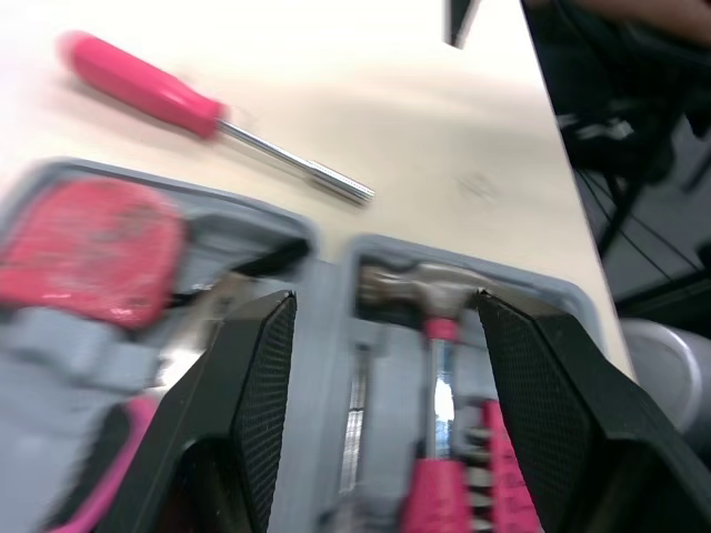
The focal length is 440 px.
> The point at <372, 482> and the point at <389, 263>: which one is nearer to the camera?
The point at <372, 482>
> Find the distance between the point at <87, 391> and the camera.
0.150 metres
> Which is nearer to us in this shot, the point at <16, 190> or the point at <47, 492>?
The point at <47, 492>
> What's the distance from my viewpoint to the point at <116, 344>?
0.158 metres
